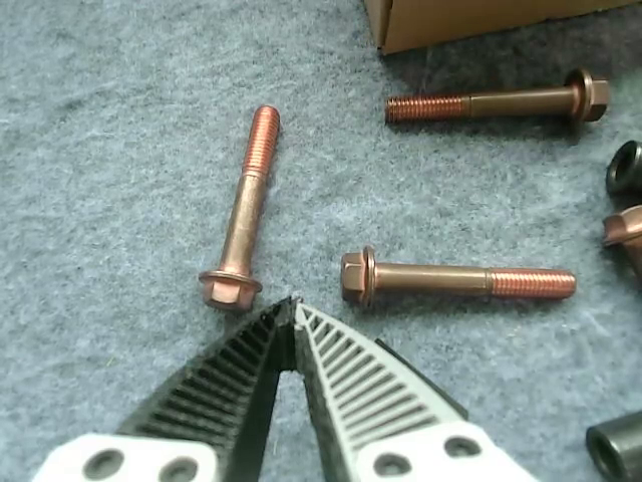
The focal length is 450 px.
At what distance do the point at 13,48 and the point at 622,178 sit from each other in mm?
237

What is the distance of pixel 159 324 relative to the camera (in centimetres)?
15.3

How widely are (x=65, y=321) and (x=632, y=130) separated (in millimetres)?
211

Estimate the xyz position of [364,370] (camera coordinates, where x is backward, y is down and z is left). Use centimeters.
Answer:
(-9.8, 2.8, -0.9)

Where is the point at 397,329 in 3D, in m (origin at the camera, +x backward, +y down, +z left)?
(-0.149, 0.029, -0.025)

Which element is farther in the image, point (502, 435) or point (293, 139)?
point (293, 139)

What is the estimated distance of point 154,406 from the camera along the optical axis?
3.38 inches

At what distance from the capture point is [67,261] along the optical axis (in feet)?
0.526

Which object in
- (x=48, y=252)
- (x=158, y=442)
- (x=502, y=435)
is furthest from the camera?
(x=48, y=252)

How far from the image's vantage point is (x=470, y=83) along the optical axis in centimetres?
17.2

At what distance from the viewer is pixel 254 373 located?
9.9 cm

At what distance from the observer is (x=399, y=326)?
149mm

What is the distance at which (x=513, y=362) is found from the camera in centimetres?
14.5

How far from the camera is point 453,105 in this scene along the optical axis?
0.529 feet

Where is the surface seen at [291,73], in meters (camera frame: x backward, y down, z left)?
(-0.177, -0.065, 0.012)

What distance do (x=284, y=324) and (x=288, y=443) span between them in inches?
1.87

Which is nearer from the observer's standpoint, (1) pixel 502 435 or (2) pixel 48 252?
(1) pixel 502 435

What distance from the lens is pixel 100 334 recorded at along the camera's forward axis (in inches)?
6.02

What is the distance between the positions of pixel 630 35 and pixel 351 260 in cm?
14.4

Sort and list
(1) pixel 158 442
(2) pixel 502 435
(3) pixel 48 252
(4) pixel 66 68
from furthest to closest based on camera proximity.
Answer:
(4) pixel 66 68, (3) pixel 48 252, (2) pixel 502 435, (1) pixel 158 442

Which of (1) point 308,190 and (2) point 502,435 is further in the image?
(1) point 308,190

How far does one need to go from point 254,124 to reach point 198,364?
0.096 m

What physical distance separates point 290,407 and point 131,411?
51 mm
